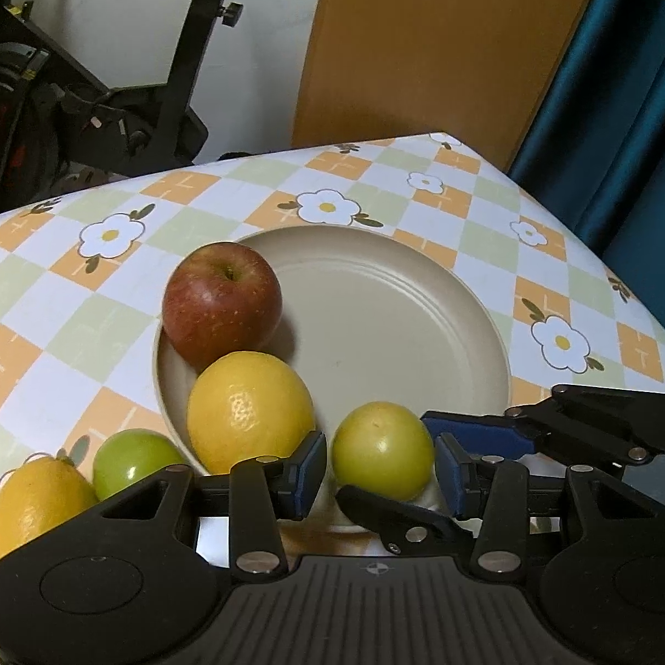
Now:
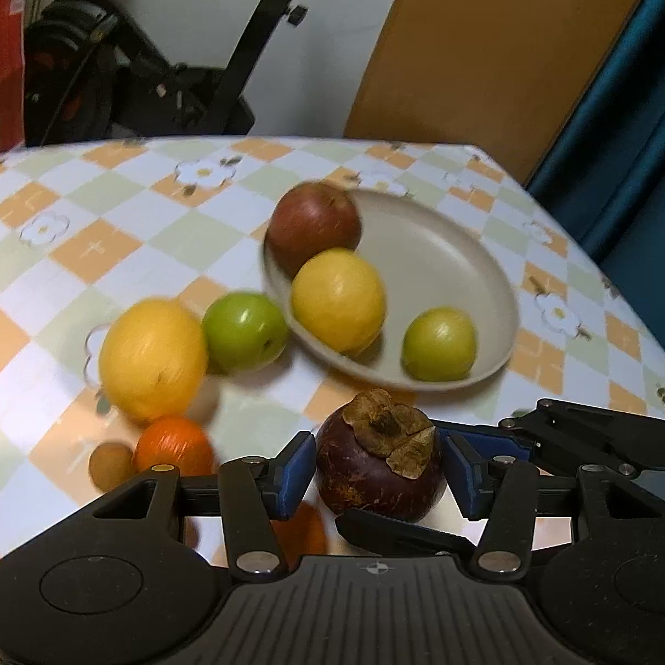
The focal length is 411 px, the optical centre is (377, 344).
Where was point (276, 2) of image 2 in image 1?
[207, 4]
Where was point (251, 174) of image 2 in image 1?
[163, 227]
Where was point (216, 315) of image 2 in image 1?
[99, 475]
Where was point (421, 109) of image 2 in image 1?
[375, 99]
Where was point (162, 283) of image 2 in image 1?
[61, 406]
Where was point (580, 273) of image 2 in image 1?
[583, 278]
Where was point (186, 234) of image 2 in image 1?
[85, 329]
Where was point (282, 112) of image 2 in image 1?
[236, 116]
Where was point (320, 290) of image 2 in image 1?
[215, 428]
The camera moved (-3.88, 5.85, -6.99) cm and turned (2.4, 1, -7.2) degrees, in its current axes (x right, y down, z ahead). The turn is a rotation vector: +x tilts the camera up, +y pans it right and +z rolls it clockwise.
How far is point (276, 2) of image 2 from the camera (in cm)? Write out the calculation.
Match in image 1: (207, 4)
Lens distortion: too large to triangulate
Depth ≈ 60.6 cm
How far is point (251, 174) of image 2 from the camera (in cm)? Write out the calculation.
Match in image 1: (163, 227)
Lens distortion: too large to triangulate
Depth ≈ 34.4 cm
